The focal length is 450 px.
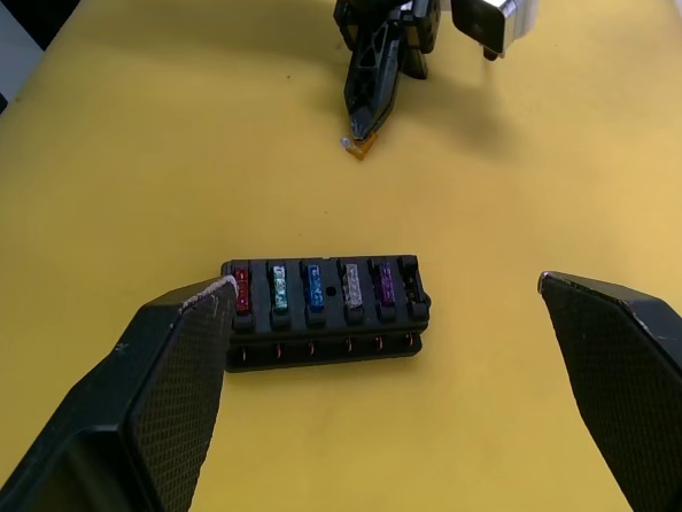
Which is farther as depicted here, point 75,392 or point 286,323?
point 286,323

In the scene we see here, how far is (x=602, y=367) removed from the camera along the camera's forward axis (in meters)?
0.08

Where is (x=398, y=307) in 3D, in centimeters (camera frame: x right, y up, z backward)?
(2.6, -2.3, -19.9)

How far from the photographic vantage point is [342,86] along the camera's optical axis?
0.947ft

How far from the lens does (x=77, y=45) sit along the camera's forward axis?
0.26 metres

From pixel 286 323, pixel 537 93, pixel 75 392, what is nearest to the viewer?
pixel 75 392

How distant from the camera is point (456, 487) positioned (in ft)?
0.61

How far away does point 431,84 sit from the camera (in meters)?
0.31

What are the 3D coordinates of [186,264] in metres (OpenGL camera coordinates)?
(-0.073, -0.004, -0.213)

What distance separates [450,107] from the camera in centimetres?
30.1

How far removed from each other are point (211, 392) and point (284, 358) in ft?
0.35

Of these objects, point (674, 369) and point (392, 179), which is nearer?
point (674, 369)

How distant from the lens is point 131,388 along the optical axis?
0.199 feet

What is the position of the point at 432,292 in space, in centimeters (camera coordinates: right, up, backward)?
(4.7, -1.9, -23.2)

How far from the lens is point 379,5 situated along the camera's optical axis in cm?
26.9

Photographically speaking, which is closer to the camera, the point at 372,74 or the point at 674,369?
the point at 674,369

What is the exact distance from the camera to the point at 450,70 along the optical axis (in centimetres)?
31.8

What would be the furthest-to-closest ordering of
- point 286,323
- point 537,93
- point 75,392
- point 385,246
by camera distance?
1. point 537,93
2. point 385,246
3. point 286,323
4. point 75,392

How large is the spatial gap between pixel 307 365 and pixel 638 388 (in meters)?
0.15

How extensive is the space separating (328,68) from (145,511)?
0.28 m

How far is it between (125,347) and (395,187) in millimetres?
209

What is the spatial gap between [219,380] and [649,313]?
80 mm

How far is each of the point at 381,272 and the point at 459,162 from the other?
0.12m
